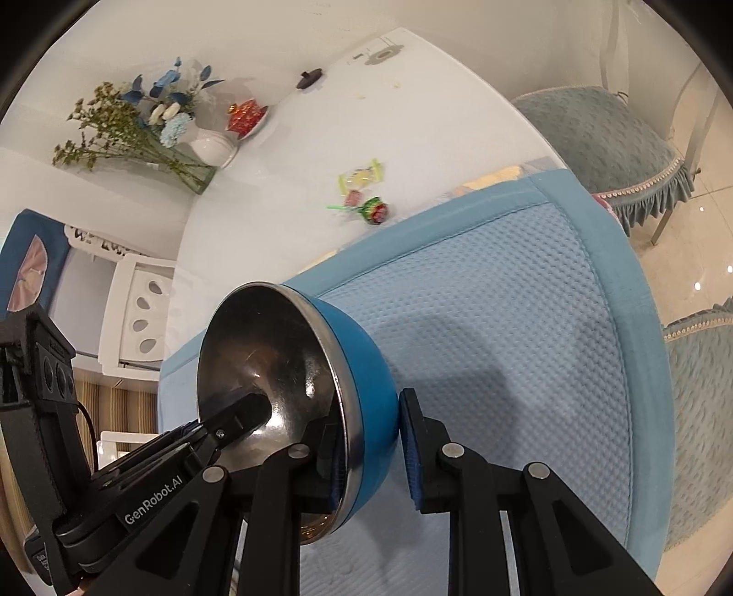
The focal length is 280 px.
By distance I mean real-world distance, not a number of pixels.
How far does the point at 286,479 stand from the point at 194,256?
0.652m

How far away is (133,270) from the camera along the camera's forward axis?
592 mm

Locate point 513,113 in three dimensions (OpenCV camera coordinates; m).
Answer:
(0.159, -0.230, 0.216)

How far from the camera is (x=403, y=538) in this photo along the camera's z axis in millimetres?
182

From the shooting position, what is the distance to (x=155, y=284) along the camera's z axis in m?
0.639

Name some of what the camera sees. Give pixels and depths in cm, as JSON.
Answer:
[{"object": "mat", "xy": [504, 321], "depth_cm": 18.9}]

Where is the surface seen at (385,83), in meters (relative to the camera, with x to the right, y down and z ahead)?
(0.026, -0.397, 0.342)

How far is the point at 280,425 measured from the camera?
0.538 feet

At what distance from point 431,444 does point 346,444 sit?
0.088 feet

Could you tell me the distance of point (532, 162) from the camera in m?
0.198

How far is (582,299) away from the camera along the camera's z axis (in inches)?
6.15

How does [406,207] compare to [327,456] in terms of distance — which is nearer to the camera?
[327,456]

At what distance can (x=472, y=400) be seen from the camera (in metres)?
0.189

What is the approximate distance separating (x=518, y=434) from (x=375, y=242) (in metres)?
0.205

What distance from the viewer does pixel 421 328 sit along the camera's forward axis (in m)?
0.221

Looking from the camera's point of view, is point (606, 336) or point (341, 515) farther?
point (606, 336)

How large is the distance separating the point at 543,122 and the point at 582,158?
17.1cm

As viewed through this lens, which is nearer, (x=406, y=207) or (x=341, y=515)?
(x=341, y=515)
